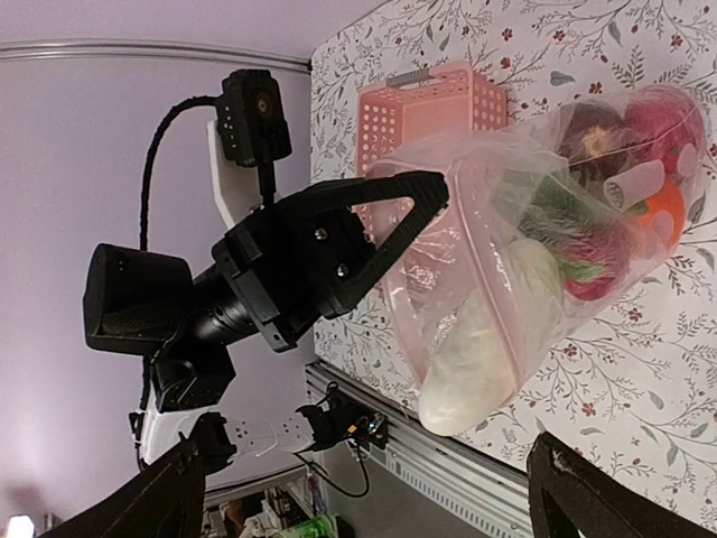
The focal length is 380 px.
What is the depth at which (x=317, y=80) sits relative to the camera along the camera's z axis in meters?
0.763

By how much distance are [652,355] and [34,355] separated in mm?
974

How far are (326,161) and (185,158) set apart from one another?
296mm

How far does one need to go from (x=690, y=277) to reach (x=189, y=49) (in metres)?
0.906

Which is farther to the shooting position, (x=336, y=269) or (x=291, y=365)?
(x=291, y=365)

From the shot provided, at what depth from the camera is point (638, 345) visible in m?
0.313

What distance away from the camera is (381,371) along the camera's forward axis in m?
0.676

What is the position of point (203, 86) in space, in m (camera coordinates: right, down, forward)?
(-0.336, -0.386, 0.710)

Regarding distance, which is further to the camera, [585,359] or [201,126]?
[201,126]

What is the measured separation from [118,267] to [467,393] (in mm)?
204

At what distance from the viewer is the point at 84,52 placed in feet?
1.745

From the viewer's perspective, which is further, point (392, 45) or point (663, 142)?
point (392, 45)

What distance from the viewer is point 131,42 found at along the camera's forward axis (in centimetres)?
57.8

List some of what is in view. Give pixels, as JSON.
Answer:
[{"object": "bag", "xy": [538, 247]}, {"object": "radish", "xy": [482, 359]}]

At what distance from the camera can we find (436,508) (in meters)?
0.579

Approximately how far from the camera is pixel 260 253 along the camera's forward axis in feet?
0.560

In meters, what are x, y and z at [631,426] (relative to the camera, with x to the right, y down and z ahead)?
(0.292, 0.171, 0.316)

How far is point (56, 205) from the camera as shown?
1.843ft
